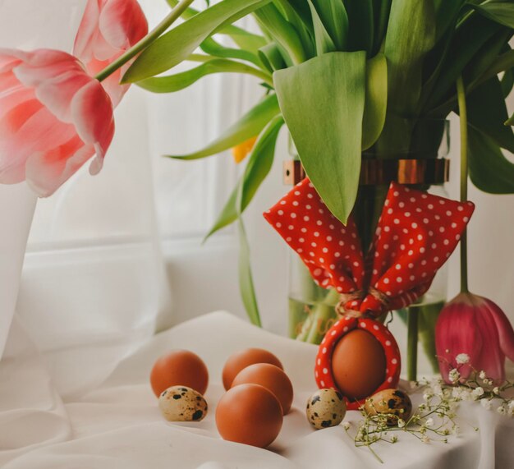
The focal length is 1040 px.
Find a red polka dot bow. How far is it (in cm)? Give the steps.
Location: (389, 252)
Edge pixels: (286, 241), (453, 249)
Size in the image = √((453 - 286)² + (249 - 241)²) = 167 px
Real size ≈ 12.8 cm
Distance = focal length × real size / size in the image = 1040 × 12.8 / 167 = 79.7 cm
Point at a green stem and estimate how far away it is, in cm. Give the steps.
Location: (463, 177)
Edge pixels: (460, 76), (465, 291)
Size in the image = √((465 - 460)² + (291 - 76)²) = 215 px
Real size ≈ 16.5 cm
Distance = focal length × real size / size in the image = 1040 × 16.5 / 215 = 79.8 cm
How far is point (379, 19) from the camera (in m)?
0.80
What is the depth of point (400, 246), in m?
0.79
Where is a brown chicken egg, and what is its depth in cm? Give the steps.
Location: (358, 365)
Edge pixels: (357, 399), (359, 329)
Size in the image = √((359 - 357)² + (399 - 329)²) = 70 px
Real size ≈ 5.2 cm
Distance = focal length × real size / size in the image = 1040 × 5.2 / 70 = 77.3 cm
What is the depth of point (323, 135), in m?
0.72
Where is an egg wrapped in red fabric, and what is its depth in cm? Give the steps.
Location: (357, 360)
Edge pixels: (332, 388), (387, 328)
Size in the image = √((387 - 332)² + (388 - 328)²) = 81 px
Real size ≈ 6.1 cm
Distance = focal length × real size / size in the image = 1040 × 6.1 / 81 = 78.3 cm
